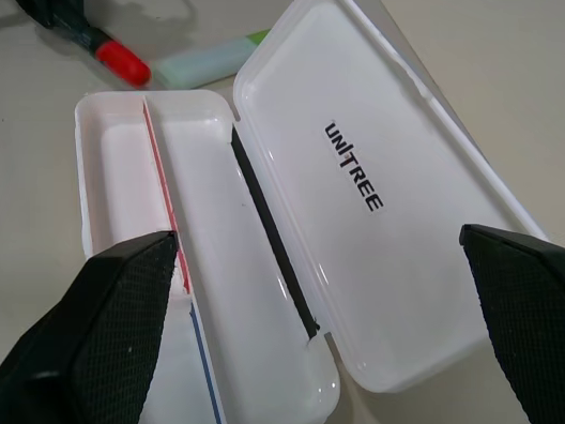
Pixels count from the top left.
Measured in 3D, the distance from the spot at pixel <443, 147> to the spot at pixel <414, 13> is 33.3 cm.
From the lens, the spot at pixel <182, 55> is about 30.8 cm away.
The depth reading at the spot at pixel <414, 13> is 43.1 cm.
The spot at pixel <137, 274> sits 7.8 cm from the camera.
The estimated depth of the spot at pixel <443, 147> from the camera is 16.1 cm.
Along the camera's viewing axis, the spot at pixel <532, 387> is 7.3 cm out.
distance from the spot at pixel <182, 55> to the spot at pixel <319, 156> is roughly 16.1 cm
